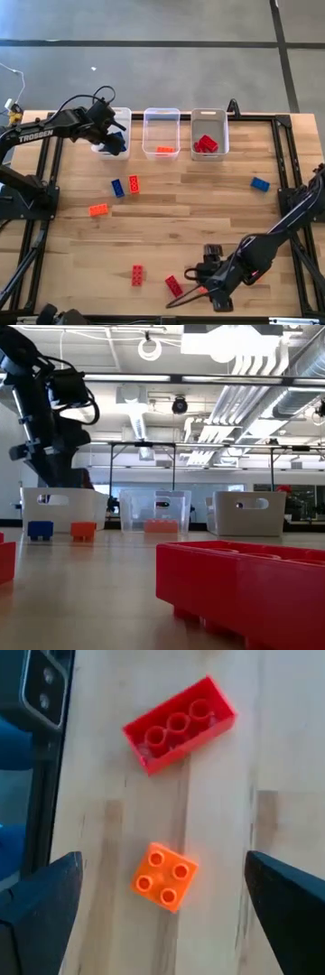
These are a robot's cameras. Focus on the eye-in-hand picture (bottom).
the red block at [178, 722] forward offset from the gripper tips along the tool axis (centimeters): 9.9
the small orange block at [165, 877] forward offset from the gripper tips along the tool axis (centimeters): 5.4
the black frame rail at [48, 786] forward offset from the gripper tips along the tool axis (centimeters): 11.3
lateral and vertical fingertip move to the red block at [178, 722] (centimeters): right 1.4, up 4.4
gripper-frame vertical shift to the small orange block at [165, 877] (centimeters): down 4.1
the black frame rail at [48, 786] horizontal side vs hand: left
